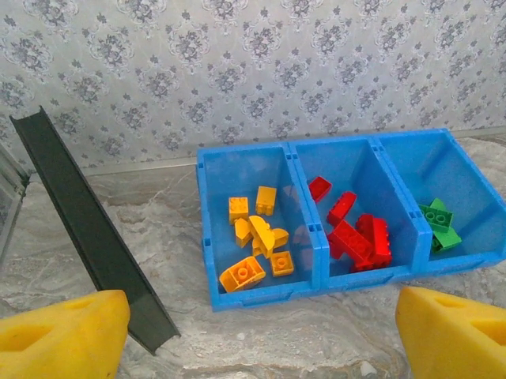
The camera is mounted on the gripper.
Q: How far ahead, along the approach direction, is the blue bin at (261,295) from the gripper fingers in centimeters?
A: approx. 25.3 cm
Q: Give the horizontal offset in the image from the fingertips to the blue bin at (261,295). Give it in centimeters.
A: right by 0.2 cm
